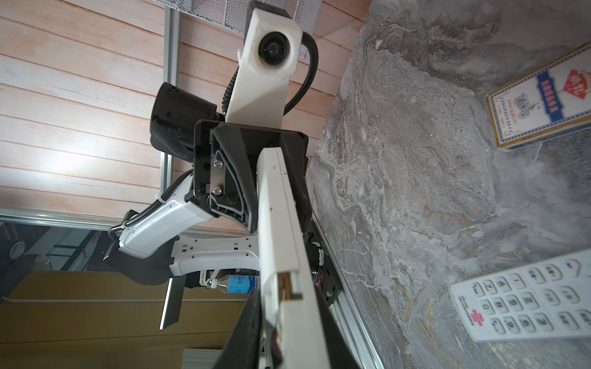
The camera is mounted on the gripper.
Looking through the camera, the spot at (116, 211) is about 0.696 m away.
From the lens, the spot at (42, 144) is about 0.564 m away.
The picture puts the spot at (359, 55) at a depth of 0.490 m.
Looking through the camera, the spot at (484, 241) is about 0.219 m away.
